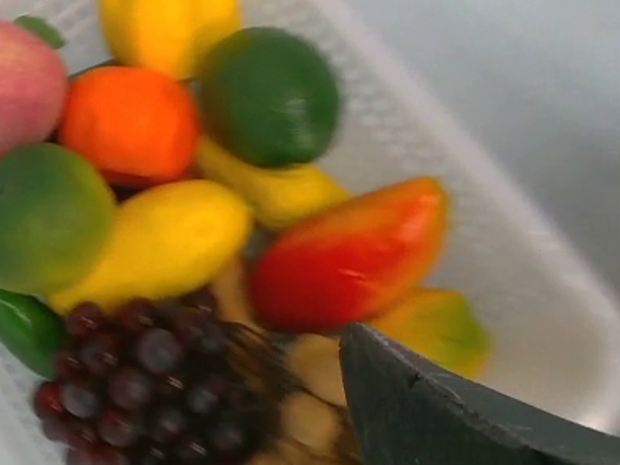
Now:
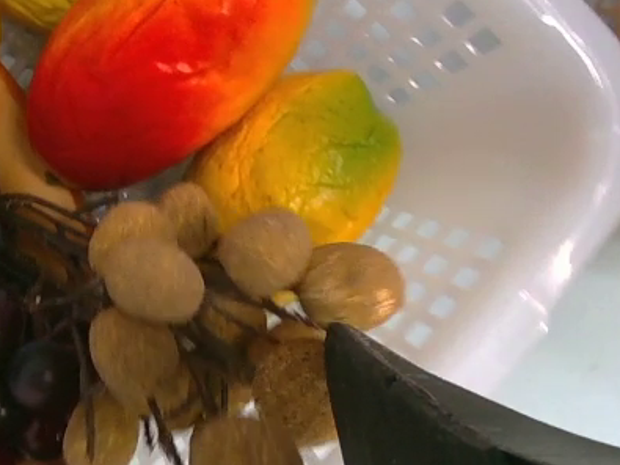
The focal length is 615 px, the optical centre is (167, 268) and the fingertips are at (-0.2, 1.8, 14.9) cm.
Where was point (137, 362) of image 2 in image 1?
[299, 437]
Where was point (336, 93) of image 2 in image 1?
[447, 306]
